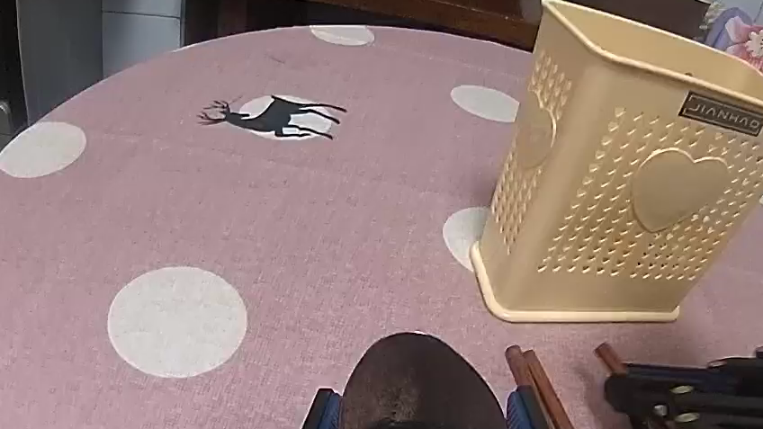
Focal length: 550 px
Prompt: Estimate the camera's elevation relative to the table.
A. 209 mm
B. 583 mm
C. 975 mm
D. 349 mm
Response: A

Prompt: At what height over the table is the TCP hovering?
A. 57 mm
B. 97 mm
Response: B

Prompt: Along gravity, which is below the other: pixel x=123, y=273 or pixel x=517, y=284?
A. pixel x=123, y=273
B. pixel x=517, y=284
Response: A

